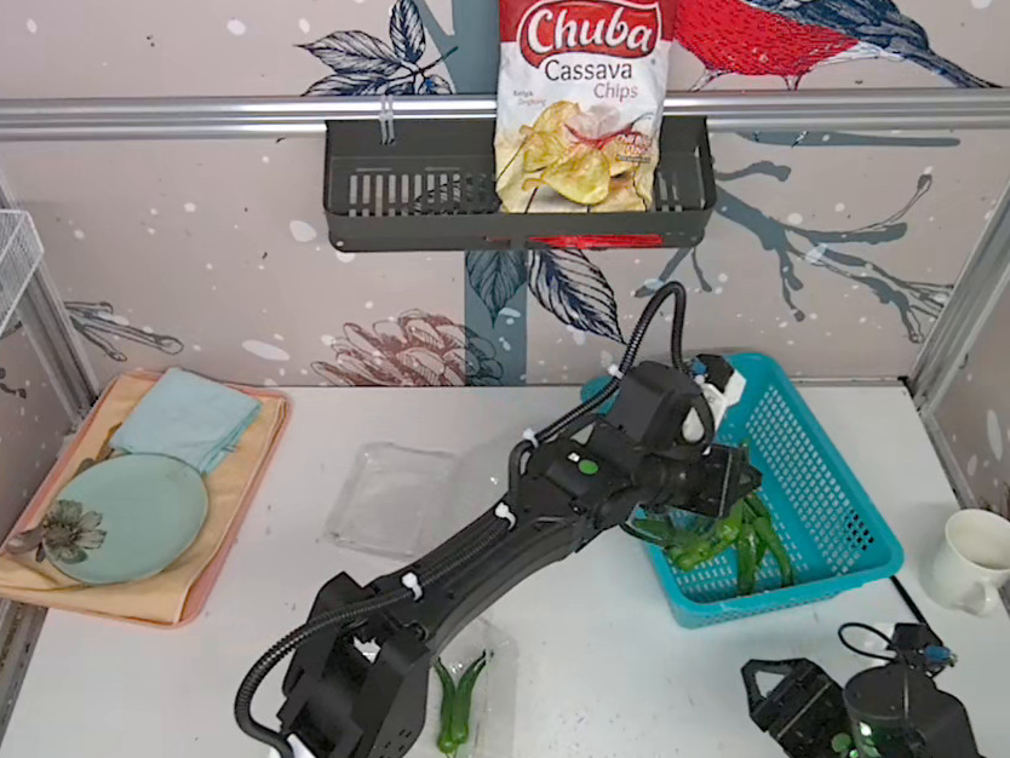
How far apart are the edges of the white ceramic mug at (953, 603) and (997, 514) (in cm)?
11.1
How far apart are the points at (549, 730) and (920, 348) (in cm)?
76.1
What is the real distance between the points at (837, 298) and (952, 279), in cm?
13.9
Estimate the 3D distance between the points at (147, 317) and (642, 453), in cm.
74.9
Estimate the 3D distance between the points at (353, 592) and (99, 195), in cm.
68.8
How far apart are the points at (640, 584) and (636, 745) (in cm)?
18.1
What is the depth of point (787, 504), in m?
1.086
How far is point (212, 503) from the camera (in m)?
1.090
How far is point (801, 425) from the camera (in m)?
1.063
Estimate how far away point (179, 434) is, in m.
1.168
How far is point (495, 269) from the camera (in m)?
1.138
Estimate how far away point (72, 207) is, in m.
1.052
